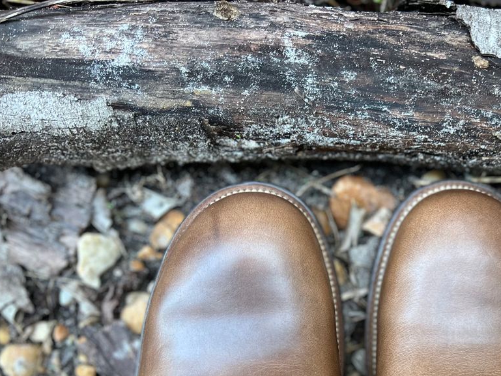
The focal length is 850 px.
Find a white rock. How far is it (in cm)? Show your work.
Location: (95, 257)
Opposite edges: (86, 284), (104, 234)
Apparent size = √((104 − 86)² + (284 − 234)²) = 53 px
True size ≈ 2.9 cm
Depth = focal length × true size / apparent size = 850 × 2.9 / 53 = 46.5 cm
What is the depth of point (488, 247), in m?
0.442
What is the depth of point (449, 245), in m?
0.442
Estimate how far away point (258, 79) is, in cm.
40.7
